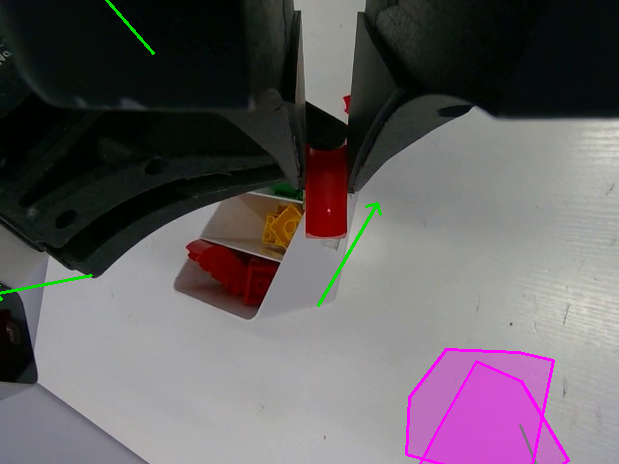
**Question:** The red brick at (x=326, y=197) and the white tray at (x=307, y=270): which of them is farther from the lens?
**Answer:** the white tray

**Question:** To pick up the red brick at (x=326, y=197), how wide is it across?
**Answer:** approx. 16 mm

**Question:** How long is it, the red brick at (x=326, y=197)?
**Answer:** approx. 34 mm

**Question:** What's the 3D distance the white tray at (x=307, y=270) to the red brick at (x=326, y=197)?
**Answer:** approx. 198 mm

